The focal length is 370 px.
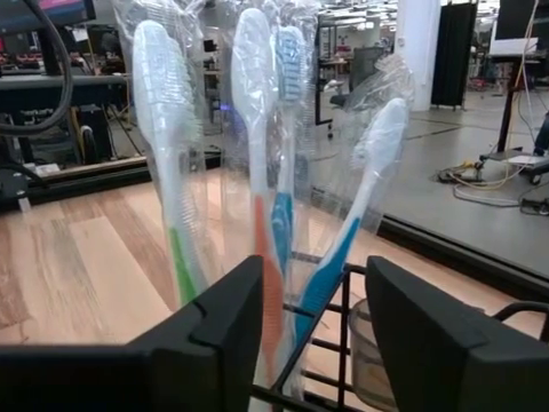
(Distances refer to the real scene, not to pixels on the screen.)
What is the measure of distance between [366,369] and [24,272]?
1.053 feet

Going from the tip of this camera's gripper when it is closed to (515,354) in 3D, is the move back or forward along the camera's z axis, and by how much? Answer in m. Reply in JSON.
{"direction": "back", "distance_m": 0.054}

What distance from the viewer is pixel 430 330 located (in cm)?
6.8

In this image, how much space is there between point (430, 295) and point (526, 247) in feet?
7.715

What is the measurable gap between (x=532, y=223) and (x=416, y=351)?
267.6 centimetres

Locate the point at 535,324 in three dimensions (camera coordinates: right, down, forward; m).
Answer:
(0.179, 0.081, 0.248)

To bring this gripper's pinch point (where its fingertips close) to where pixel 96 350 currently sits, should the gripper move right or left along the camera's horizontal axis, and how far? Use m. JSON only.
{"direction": "left", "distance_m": 0.029}

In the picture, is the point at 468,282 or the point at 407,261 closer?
the point at 468,282

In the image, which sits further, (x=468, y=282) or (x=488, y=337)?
(x=468, y=282)

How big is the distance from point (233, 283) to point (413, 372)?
1.67 inches

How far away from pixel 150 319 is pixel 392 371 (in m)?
0.221

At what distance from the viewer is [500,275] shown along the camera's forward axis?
0.292m

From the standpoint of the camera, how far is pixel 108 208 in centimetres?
45.8

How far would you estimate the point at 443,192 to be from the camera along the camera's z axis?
8.964ft

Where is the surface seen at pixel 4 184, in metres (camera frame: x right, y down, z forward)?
(-0.360, -0.028, 0.495)

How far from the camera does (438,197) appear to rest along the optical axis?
264.5 cm

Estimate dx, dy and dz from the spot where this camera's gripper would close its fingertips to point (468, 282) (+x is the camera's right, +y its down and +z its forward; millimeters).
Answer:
(145, 43, 187)

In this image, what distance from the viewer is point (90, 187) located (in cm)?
51.9

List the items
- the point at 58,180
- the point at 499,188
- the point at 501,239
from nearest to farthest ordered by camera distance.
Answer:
the point at 58,180 → the point at 501,239 → the point at 499,188

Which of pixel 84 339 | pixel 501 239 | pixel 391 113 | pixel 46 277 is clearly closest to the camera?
pixel 391 113

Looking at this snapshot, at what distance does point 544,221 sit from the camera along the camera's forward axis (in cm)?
226.9

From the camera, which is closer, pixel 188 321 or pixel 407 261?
pixel 188 321

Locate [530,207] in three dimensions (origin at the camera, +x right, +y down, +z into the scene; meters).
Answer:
(1.731, 0.012, 2.461)

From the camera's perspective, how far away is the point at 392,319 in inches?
3.31

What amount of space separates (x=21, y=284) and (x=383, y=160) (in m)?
0.323

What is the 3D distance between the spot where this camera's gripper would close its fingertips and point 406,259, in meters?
0.251

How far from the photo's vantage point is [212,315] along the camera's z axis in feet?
0.228
